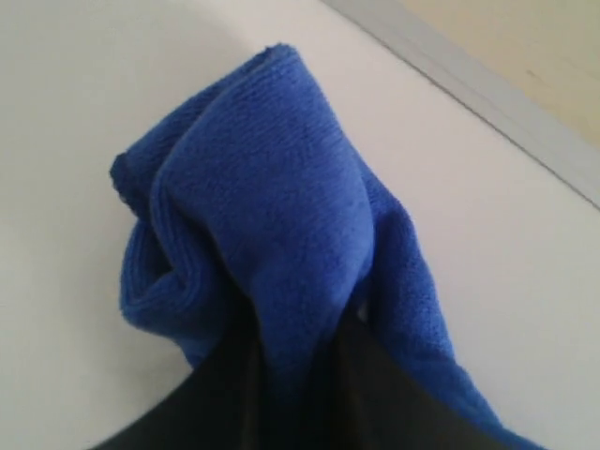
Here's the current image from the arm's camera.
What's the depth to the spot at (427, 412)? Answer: 2.5 inches
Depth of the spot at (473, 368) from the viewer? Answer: 5.1 inches
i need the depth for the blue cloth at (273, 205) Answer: 3.5 inches
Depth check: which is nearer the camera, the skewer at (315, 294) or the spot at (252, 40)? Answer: can't see any skewer
